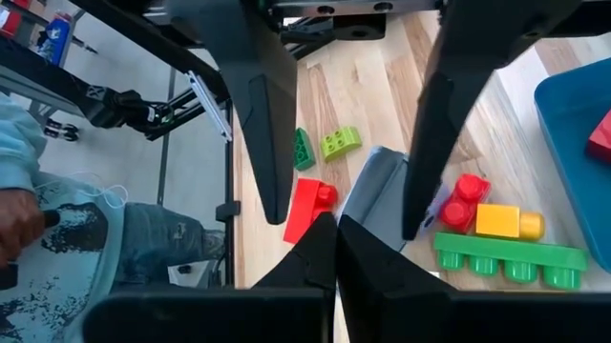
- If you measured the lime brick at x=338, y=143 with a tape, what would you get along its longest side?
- 60 mm
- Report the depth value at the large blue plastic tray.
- 312 mm
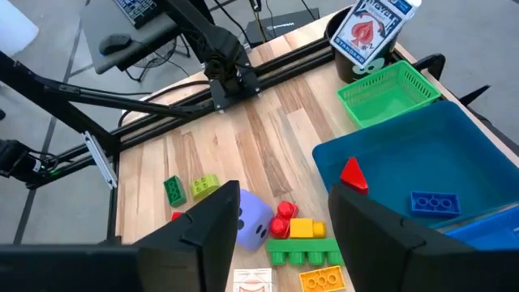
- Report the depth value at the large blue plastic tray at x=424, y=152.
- 475 mm
